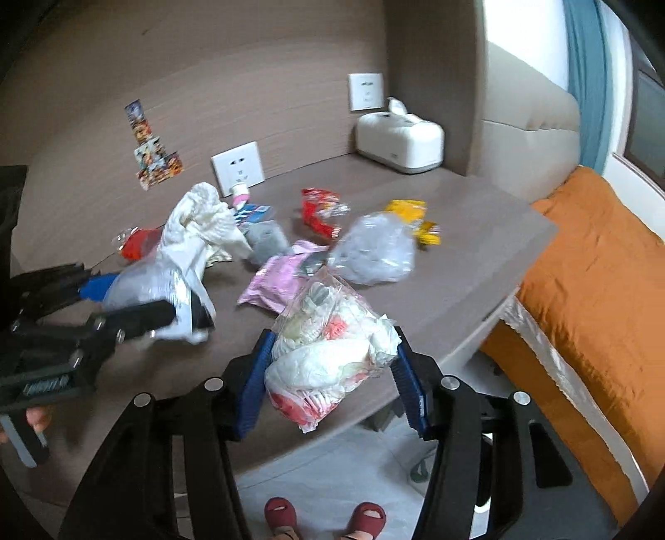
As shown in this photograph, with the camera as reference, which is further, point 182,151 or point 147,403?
point 182,151

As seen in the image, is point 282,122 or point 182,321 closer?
point 182,321

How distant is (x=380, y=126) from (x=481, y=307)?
1.236 ft

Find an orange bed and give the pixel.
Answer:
(594,282)

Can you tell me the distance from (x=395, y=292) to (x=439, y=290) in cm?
4.7

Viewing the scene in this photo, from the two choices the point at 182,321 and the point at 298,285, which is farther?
the point at 298,285

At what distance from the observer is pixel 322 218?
0.302 metres

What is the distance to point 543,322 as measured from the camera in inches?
20.68

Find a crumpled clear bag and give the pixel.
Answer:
(374,249)

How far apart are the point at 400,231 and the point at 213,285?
8.69 inches

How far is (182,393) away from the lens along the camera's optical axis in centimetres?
18.7

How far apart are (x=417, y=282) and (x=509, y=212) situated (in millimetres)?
244

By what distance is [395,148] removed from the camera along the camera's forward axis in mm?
416

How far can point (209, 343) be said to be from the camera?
0.224 m

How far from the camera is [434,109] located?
1.302ft

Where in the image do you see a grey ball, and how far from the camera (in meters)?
(266, 242), 0.263 meters

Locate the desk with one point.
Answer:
(457, 233)

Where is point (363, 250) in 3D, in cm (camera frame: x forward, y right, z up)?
(25.4, 3.2, 2.3)

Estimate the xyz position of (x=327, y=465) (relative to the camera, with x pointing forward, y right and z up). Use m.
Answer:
(0.723, -0.012, -0.688)

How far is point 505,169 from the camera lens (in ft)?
1.805

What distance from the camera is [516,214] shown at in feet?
1.087

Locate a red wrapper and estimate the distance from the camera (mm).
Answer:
(321, 212), 299 mm

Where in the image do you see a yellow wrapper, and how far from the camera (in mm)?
(412, 216), 302 mm
